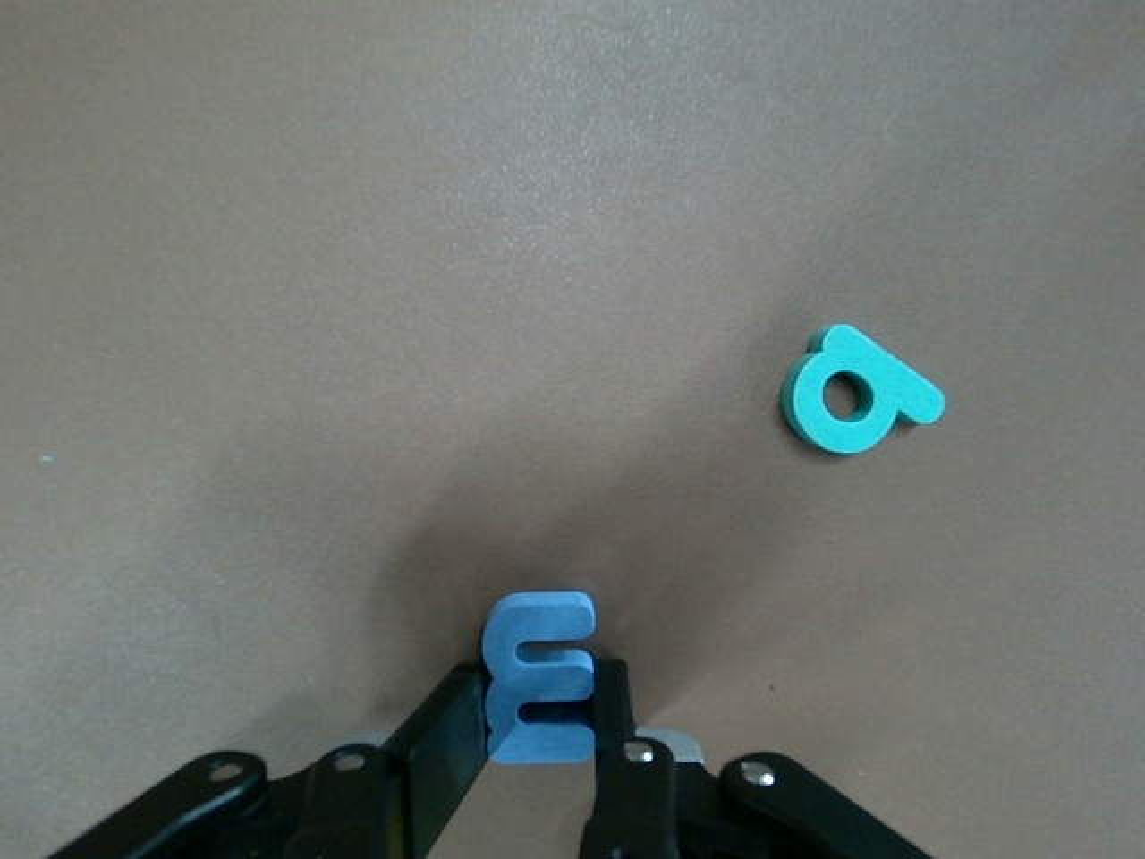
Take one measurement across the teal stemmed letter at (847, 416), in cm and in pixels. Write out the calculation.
Real size ≈ 2.5 cm
Edge pixels: (823, 450), (892, 355)
Apparent size = √((892 - 823)² + (450 - 355)²) = 117 px
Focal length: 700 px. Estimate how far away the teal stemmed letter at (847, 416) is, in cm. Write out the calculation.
Distance = focal length · real size / apparent size = 700 · 2.5 / 117 = 15.0 cm
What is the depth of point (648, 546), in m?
0.154
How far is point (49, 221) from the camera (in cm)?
13.5
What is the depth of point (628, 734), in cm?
12.7
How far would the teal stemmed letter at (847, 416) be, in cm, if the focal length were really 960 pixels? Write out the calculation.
Distance = focal length · real size / apparent size = 960 · 2.5 / 117 = 20.5 cm
